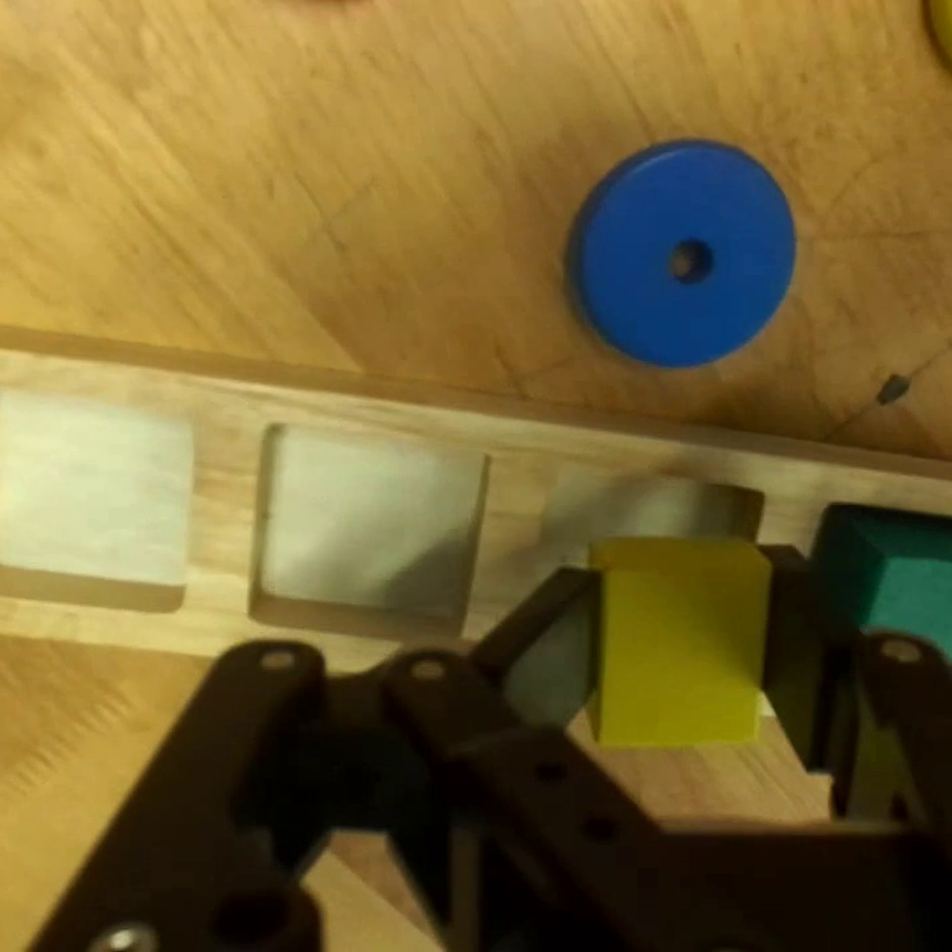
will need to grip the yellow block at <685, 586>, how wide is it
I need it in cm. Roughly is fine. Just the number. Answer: 3
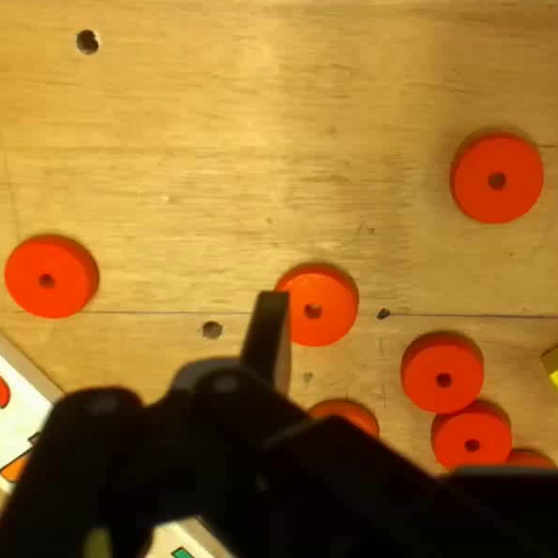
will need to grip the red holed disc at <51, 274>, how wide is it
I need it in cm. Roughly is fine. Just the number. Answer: 4
